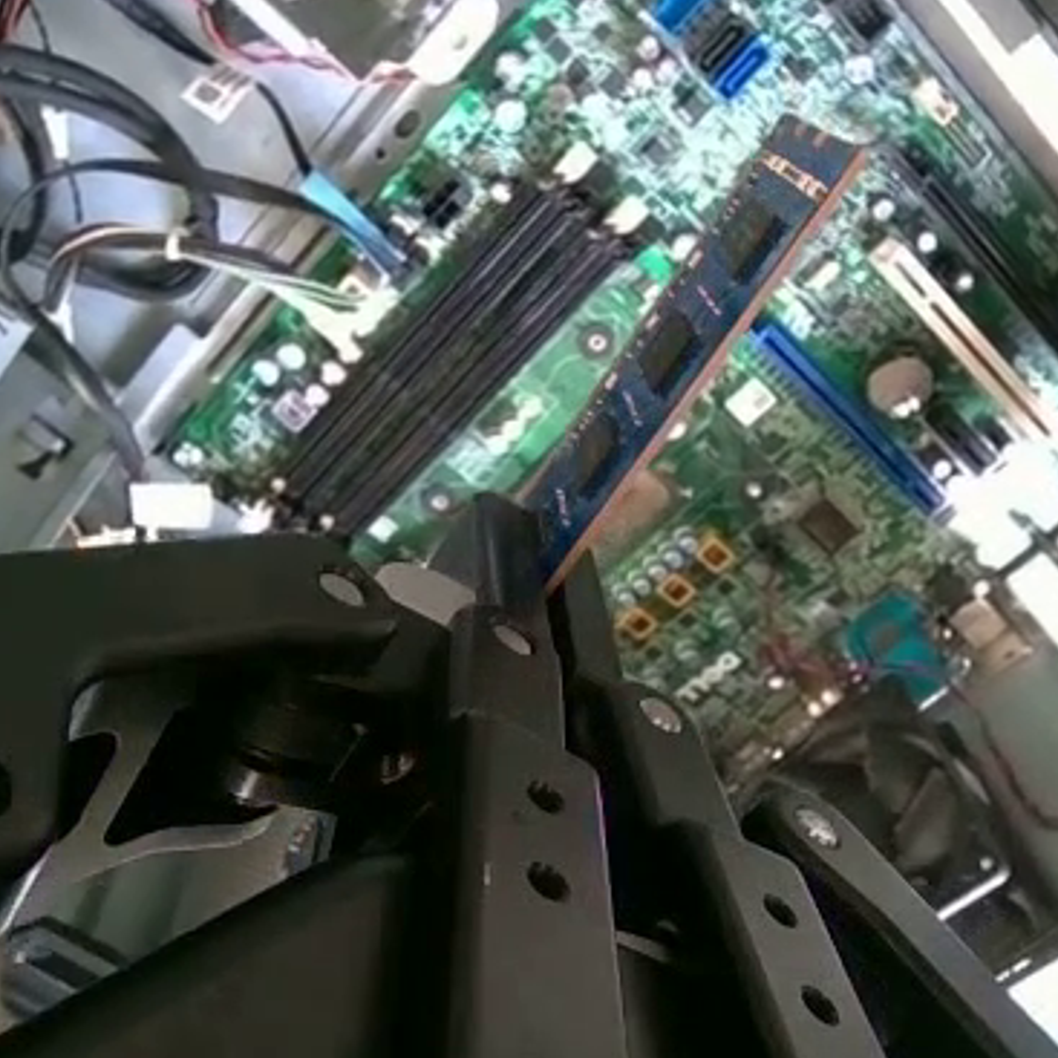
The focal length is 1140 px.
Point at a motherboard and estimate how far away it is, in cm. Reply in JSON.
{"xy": [949, 376], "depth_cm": 36.1}
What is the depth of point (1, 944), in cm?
7.3
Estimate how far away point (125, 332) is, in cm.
37.0
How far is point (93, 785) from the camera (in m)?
0.094
